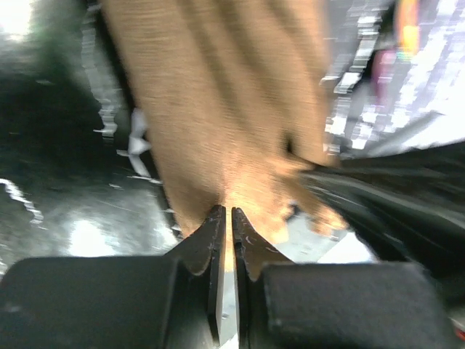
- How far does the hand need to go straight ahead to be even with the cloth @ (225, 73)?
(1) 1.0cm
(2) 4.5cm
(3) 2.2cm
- 3
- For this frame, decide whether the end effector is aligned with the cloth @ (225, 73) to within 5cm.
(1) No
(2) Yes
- 1
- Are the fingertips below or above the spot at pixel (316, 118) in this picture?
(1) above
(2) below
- 2
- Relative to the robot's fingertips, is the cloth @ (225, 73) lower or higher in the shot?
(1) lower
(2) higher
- 2
